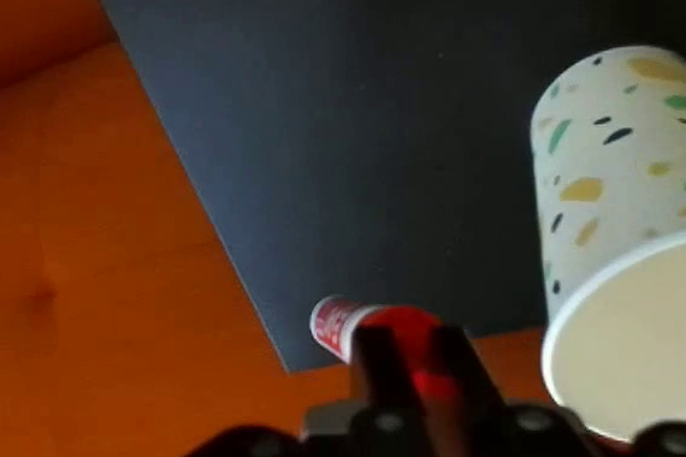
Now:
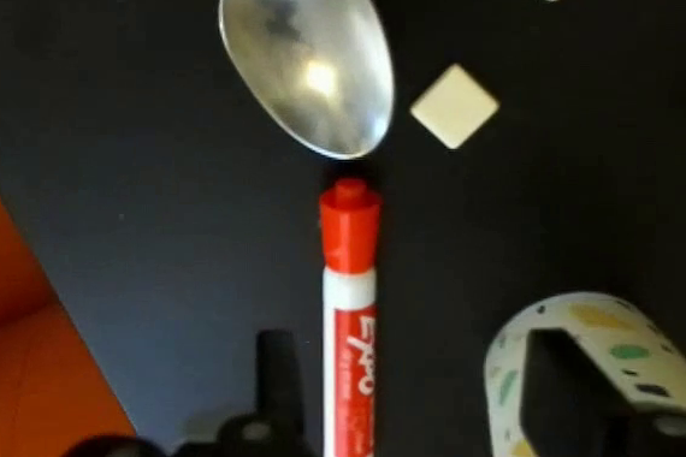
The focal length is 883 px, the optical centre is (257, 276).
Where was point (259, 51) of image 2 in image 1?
out of view
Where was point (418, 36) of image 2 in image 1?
out of view
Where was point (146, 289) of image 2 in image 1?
[204, 25]
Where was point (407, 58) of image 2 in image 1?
out of view
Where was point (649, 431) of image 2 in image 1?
on the gripper
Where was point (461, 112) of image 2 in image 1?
out of view
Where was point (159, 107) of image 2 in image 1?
out of view
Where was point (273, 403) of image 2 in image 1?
on the gripper
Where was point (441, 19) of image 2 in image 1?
out of view
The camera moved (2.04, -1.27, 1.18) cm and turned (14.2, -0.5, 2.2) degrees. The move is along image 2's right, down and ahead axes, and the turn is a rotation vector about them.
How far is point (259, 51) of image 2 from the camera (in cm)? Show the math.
In image 1: out of view, so can't triangulate
Depth: about 24.4 cm
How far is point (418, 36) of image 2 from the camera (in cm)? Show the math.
In image 1: out of view, so can't triangulate
Depth: about 25.0 cm
